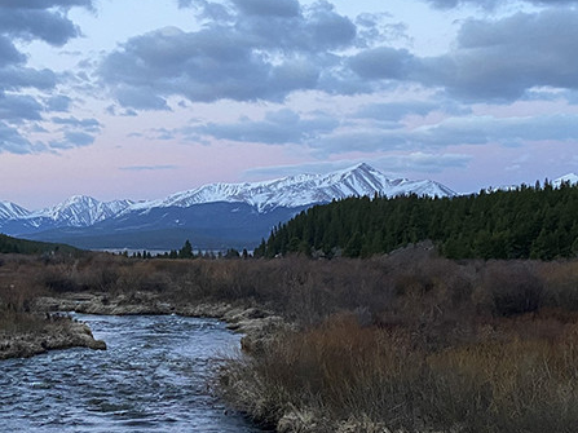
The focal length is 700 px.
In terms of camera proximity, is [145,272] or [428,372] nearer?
[428,372]

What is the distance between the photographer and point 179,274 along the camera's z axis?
191ft

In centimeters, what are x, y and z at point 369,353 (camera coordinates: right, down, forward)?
(184, 323, 1672)

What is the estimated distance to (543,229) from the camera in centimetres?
6814

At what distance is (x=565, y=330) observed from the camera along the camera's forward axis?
65.7ft

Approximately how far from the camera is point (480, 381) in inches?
573

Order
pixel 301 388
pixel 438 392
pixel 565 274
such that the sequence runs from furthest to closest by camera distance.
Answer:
pixel 565 274 → pixel 301 388 → pixel 438 392

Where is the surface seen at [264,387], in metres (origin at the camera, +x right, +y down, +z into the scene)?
(-0.65, 4.46, 18.17)

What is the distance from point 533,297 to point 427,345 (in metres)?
12.2

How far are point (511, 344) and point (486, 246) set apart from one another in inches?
1965

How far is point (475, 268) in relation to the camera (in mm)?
44195

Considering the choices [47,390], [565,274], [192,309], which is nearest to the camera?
[47,390]

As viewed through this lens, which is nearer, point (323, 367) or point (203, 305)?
point (323, 367)

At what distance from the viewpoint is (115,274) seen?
58.4m

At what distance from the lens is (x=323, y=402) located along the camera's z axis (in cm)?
1658

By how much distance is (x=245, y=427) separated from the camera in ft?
56.8

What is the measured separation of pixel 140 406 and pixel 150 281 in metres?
37.4

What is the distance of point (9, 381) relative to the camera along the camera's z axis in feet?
72.6

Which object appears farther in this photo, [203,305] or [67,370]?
[203,305]

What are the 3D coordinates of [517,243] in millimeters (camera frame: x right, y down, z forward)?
(21335, 2682, 70371)

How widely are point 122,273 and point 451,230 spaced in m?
40.9

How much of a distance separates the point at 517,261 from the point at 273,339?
29.6 meters

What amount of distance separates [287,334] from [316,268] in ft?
105
